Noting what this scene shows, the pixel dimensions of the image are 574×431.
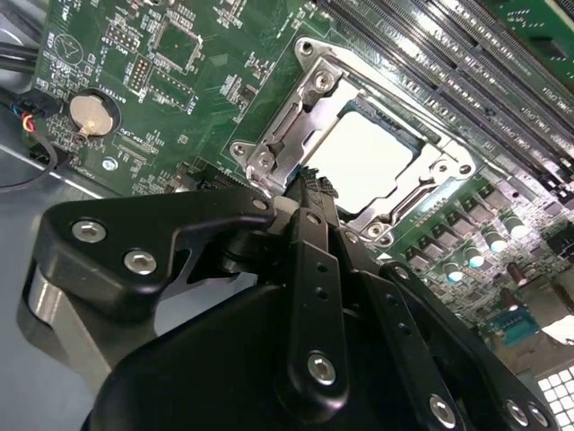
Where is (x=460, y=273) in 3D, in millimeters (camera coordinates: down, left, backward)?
(34, -99, -200)

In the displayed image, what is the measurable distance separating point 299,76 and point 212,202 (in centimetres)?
8.1

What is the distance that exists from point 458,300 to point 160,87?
0.688 feet

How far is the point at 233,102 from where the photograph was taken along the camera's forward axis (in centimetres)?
16.1

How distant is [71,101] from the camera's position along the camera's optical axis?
0.526ft

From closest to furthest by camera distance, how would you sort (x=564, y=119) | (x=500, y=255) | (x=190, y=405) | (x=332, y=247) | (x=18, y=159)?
1. (x=190, y=405)
2. (x=332, y=247)
3. (x=564, y=119)
4. (x=18, y=159)
5. (x=500, y=255)

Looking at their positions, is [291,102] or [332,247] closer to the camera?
[332,247]

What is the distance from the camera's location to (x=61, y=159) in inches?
7.19

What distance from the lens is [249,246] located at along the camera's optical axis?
10.8 cm

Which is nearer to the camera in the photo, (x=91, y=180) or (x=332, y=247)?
(x=332, y=247)

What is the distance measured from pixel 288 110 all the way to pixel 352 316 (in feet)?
0.32

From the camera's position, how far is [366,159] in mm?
163

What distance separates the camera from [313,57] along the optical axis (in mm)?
145

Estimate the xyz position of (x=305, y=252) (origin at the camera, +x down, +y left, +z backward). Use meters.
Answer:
(0.010, -0.005, -0.095)

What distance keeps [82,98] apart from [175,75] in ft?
0.14

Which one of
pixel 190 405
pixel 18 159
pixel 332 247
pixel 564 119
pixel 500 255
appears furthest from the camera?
pixel 500 255

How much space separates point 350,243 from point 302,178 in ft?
0.15

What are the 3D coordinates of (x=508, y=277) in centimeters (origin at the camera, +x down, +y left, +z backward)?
(3.8, -13.2, -20.9)

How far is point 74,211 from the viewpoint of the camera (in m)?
0.07

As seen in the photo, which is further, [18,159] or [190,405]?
[18,159]

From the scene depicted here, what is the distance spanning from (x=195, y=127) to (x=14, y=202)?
9.0cm

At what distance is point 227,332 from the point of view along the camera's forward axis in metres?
0.07

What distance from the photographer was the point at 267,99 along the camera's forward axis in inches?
6.25
